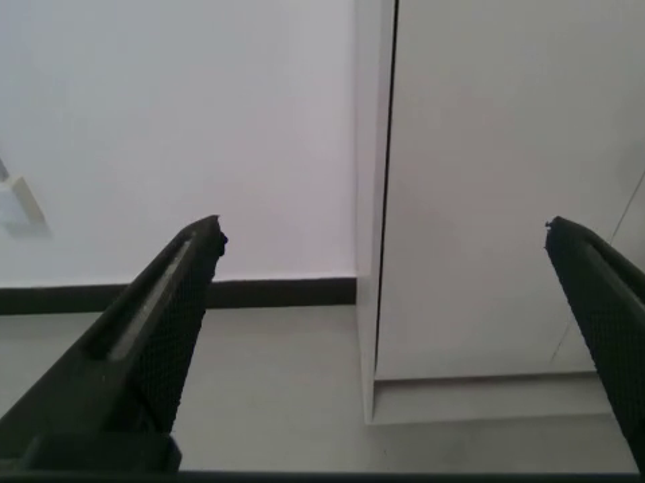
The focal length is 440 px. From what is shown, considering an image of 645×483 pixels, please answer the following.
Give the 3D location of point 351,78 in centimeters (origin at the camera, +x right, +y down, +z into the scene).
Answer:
(4.3, -24.5, 65.5)

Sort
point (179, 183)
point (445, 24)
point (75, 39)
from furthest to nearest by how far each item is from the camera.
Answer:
point (179, 183) > point (75, 39) > point (445, 24)

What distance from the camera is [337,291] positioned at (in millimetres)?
899

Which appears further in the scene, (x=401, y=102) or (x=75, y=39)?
(x=75, y=39)

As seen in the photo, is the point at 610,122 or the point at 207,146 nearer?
the point at 610,122

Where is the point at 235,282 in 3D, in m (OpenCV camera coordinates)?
(-0.174, 0.082, 0.883)

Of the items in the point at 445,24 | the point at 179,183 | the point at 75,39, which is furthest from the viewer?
the point at 179,183

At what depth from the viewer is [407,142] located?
0.410 metres

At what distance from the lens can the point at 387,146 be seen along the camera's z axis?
41.4cm

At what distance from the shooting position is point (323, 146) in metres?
0.727

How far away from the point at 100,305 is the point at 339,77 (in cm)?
65.8

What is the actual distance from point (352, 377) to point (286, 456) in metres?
0.178

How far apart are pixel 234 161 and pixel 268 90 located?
13.5 cm

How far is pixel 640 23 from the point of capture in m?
0.351

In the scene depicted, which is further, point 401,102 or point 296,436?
point 296,436

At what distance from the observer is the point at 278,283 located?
2.902 feet

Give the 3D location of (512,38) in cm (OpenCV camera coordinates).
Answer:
(15.9, -17.1, 35.6)

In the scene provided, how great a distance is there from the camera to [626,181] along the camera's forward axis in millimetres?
445

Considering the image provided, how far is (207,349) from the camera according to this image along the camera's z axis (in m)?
0.854

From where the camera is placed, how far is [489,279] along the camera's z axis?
527 mm

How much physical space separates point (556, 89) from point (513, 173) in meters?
0.088

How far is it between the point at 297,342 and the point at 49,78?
1.951 feet

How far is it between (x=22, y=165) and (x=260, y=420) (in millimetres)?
580
